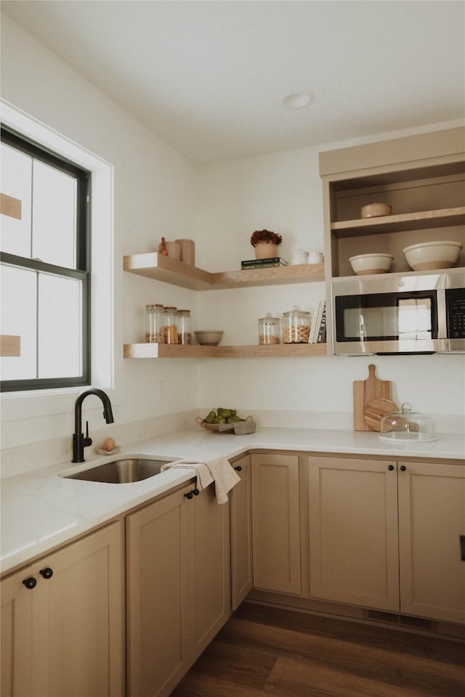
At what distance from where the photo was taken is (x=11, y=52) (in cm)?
195

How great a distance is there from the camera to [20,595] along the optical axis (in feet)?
3.89

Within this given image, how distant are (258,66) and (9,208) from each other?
1.34 metres

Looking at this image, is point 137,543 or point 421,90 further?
point 421,90

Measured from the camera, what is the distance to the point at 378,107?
267 cm

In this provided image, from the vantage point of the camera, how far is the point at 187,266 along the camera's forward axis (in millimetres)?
2818

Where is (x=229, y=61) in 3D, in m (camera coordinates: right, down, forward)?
(-0.01, -1.31, 2.25)

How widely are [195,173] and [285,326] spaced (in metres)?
1.32

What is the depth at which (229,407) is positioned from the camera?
329 cm

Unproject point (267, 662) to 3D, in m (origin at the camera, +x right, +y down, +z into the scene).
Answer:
(0.15, 1.35, 2.11)

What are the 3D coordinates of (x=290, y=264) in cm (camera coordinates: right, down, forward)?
(37, -54, 314)

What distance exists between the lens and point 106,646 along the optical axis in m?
1.47

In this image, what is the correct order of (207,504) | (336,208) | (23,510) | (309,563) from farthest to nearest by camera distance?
(336,208) > (309,563) > (207,504) > (23,510)

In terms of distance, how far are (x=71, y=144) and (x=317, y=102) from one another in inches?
51.1

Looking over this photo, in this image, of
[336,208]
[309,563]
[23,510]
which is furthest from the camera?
[336,208]

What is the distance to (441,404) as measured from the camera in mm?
2793

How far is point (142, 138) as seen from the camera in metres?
2.81

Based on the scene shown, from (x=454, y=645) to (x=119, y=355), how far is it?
2093mm

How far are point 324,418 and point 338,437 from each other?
1.15ft

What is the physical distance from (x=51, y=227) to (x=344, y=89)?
1.61 metres

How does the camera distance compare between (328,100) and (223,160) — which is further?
(223,160)

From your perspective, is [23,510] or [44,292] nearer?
[23,510]

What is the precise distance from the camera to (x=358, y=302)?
2.63 metres
